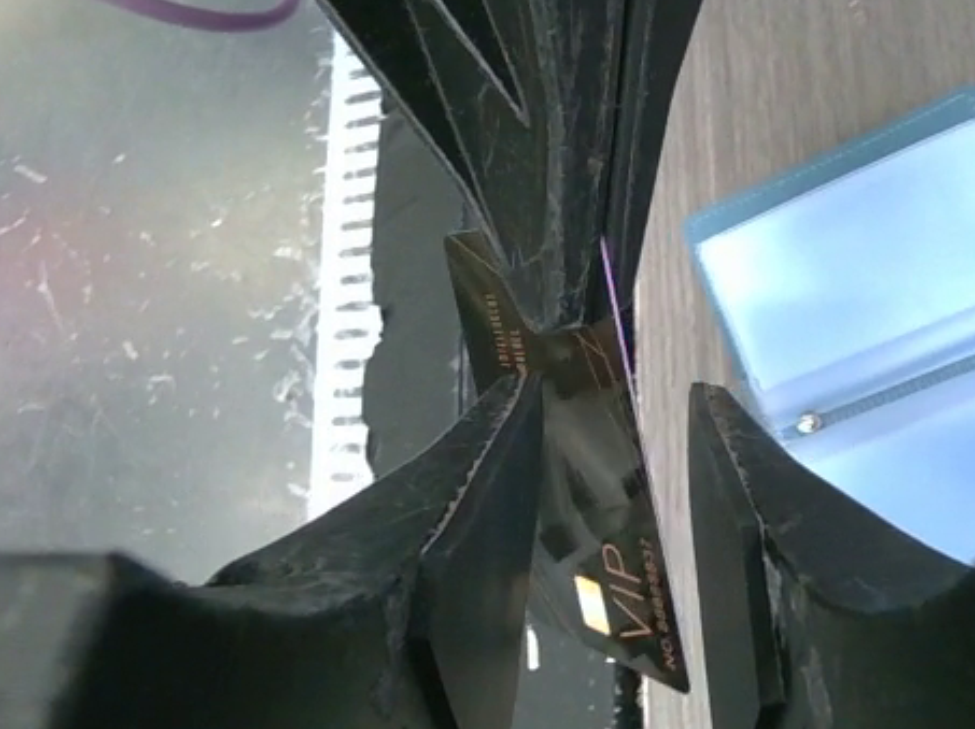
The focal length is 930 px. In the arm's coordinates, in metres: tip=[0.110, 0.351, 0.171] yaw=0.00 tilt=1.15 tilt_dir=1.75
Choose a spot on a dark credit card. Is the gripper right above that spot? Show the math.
Dark credit card: pixel (597, 558)
Where the gripper would land: (614, 398)
Offset right in the picture ≈ -0.011 m
Offset up in the picture ≈ -0.026 m
Picture right, in the arm's axes = (cos(yaw), sin(yaw)) = (cos(0.00), sin(0.00)) = (1.000, 0.000)
Picture up, in the arm's axes = (-sin(yaw), cos(yaw)) = (0.000, 1.000)
Move = offset right × picture right + offset up × picture up = -0.011 × (1.000, 0.000) + (-0.026) × (0.000, 1.000) = (-0.011, -0.026) m
Target = tip + move = (0.110, 0.351) + (-0.011, -0.026) = (0.099, 0.325) m
Length of the move = √((-0.011)² + (-0.026)²) = 0.028 m
Lined up (within 0.02 m)? 0.028 ≥ 0.02, so no
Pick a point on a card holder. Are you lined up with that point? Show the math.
Card holder: pixel (939, 394)
Where the gripper would land: (614, 398)
Offset right in the picture ≈ 0.045 m
Offset up in the picture ≈ 0.015 m
Picture right, in the arm's axes = (cos(yaw), sin(yaw)) = (cos(0.00), sin(0.00)) = (1.000, 0.000)
Picture up, in the arm's axes = (-sin(yaw), cos(yaw)) = (0.000, 1.000)
Move = offset right × picture right + offset up × picture up = 0.045 × (1.000, 0.000) + 0.015 × (0.000, 1.000) = (0.045, 0.015) m
Target = tip + move = (0.110, 0.351) + (0.045, 0.015) = (0.155, 0.366) m
Length of the move = √(0.045² + 0.015²) = 0.047 m
Lined up (within 0.02 m)? 0.047 ≥ 0.02, so no
